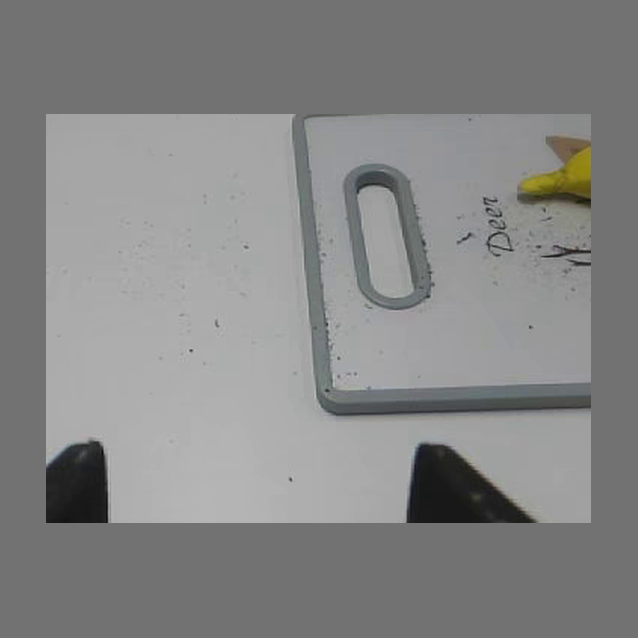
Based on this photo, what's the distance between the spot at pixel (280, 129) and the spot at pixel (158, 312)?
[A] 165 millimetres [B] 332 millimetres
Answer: [A] 165 millimetres
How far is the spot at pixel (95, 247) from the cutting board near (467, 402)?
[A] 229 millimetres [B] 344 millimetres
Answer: [A] 229 millimetres
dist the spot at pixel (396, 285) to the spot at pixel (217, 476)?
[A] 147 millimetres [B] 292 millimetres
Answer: [A] 147 millimetres
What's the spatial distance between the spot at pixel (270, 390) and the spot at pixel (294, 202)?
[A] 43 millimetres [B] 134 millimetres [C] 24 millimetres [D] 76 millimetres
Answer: [B] 134 millimetres
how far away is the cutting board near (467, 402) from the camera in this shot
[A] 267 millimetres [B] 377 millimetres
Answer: [B] 377 millimetres
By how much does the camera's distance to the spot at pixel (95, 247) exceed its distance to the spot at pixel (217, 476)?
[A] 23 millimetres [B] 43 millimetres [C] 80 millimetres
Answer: [C] 80 millimetres
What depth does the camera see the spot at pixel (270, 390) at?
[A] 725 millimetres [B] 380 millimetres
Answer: [B] 380 millimetres
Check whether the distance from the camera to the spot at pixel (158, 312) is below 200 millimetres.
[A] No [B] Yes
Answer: [A] No
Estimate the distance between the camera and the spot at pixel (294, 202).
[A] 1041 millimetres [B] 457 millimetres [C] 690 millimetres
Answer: [B] 457 millimetres
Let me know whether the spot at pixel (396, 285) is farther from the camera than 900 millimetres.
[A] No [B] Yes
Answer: [A] No
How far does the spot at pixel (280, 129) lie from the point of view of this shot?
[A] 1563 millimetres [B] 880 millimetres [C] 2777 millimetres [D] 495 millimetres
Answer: [D] 495 millimetres
